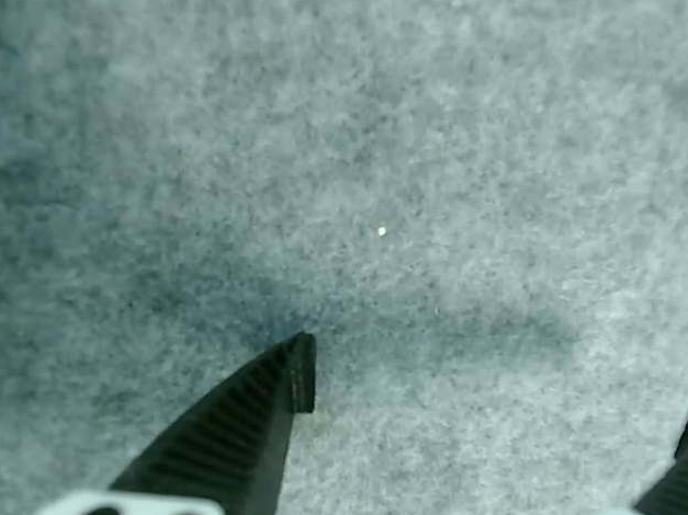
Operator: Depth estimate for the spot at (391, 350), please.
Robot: Approximately 12.1 centimetres.
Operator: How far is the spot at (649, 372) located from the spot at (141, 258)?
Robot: Approximately 12.9 centimetres.
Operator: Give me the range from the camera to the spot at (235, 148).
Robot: Approximately 11.1 centimetres.
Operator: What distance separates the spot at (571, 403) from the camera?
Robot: Approximately 12.7 centimetres.
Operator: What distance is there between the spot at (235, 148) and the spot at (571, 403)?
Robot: Approximately 10.4 centimetres.
